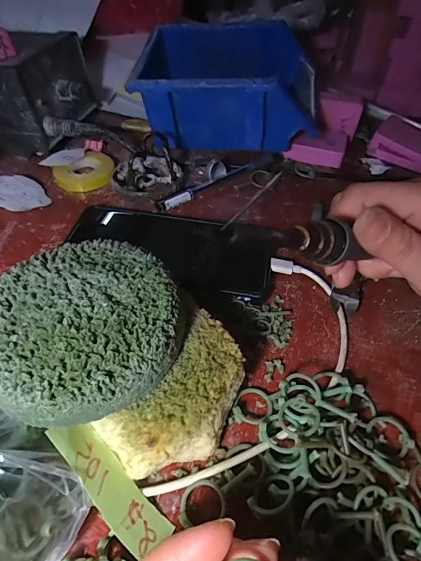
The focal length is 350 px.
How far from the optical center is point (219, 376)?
0.585ft

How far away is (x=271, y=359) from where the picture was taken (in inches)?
8.97

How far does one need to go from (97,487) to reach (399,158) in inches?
15.98

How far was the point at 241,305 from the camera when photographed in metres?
0.249

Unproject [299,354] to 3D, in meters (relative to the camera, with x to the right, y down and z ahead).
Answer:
(0.059, 0.049, 0.232)

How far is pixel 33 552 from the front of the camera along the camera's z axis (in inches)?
5.48

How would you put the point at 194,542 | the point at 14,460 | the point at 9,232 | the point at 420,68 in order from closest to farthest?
the point at 194,542, the point at 14,460, the point at 9,232, the point at 420,68

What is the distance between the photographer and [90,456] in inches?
6.44

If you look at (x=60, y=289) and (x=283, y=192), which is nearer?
(x=60, y=289)

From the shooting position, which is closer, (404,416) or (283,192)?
(404,416)

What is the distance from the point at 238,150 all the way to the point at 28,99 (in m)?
0.206

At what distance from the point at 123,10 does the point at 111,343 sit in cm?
42.7

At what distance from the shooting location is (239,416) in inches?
7.78

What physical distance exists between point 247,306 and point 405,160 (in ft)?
0.880

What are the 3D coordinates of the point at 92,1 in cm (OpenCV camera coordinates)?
(-13.3, -31.4, 39.4)

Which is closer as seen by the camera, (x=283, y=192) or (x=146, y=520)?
(x=146, y=520)

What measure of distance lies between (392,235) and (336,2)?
443 mm

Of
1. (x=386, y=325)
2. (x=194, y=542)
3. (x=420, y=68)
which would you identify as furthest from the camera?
(x=420, y=68)

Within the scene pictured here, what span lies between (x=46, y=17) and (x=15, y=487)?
0.499m

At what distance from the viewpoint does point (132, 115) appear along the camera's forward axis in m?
0.434

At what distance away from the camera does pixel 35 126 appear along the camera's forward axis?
340 millimetres

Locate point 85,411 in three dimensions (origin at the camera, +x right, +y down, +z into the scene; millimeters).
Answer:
(-54, 57, 152)

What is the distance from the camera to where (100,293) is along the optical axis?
0.178 m
